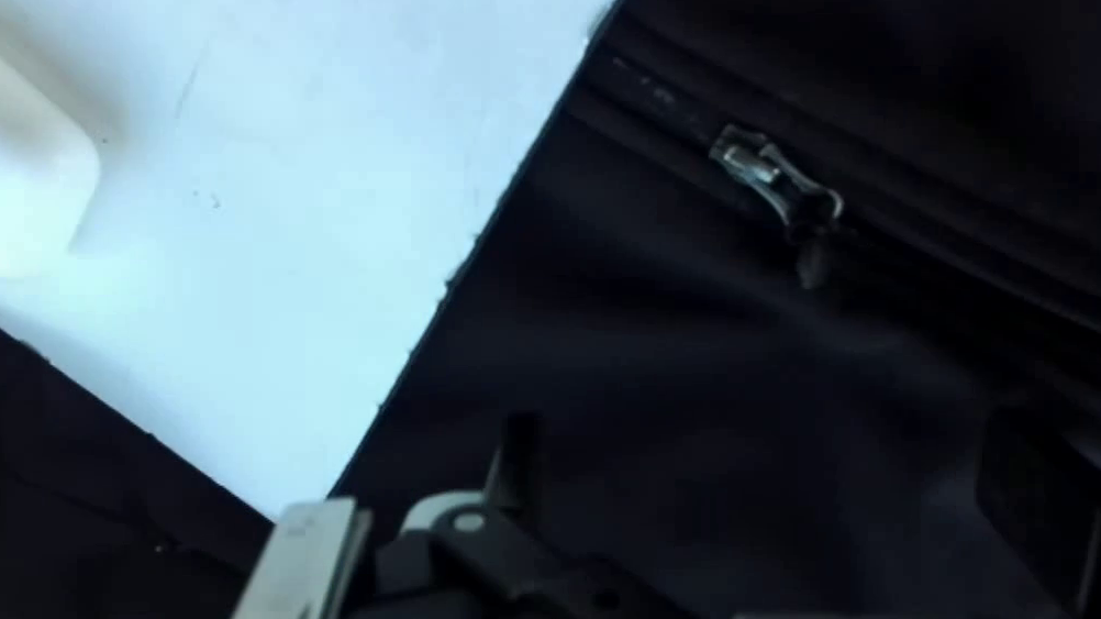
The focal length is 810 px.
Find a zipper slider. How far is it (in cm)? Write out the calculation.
Position in the image: (810, 206)
Opposite edges: (725, 126), (825, 227)
Apparent span = sqrt((825 - 725)**2 + (227 - 126)**2) = 142 px
Real span ~ 2.9 cm
Distance from the camera = focal length * real span / apparent span = 810 * 2.9 / 142 = 16.5 cm
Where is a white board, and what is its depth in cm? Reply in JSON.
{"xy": [307, 99], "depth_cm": 17.1}
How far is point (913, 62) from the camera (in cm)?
15.1
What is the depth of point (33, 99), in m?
0.176
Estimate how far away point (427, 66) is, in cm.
16.4
